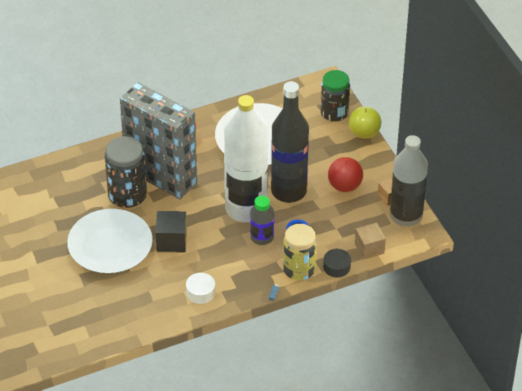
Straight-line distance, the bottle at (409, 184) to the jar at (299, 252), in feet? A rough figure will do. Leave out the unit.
1
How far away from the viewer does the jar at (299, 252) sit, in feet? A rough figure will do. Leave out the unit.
12
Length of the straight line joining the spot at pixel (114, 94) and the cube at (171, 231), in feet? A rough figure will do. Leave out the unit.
4
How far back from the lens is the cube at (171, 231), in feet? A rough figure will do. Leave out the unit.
13
